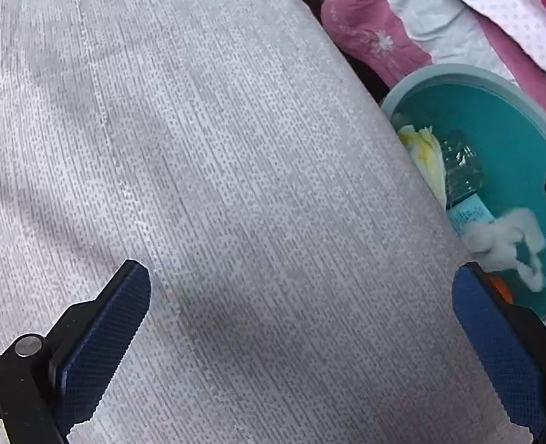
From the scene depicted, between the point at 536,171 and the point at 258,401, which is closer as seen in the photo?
the point at 258,401

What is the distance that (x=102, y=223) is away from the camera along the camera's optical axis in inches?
5.86

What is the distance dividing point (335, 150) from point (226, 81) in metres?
0.06

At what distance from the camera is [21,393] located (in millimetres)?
60

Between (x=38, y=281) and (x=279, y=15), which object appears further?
(x=279, y=15)

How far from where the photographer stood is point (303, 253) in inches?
6.29

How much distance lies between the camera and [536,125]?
302mm

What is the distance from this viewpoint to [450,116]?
1.115 feet

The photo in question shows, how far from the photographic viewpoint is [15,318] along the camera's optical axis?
0.424 ft

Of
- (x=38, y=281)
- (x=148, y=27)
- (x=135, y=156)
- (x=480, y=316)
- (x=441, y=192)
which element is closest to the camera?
(x=480, y=316)

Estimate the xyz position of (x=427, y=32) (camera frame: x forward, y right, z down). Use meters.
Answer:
(0.466, 0.214, -0.257)

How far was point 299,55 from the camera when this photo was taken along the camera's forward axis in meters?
0.19

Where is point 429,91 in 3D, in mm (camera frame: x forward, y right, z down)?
(295, 131, -107)

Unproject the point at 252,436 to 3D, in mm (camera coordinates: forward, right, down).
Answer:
(133, -9, 82)

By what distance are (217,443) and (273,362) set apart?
40 mm

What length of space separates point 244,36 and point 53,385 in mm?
181

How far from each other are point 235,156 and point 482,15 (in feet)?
1.28

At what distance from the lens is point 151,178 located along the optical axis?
15.7 centimetres

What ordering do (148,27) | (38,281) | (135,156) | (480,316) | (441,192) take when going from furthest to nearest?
1. (441,192)
2. (148,27)
3. (135,156)
4. (38,281)
5. (480,316)

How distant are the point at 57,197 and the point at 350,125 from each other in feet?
0.45

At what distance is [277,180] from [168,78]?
0.07 metres

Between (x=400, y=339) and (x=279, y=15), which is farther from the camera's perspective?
(x=279, y=15)

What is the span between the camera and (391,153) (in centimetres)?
18.1
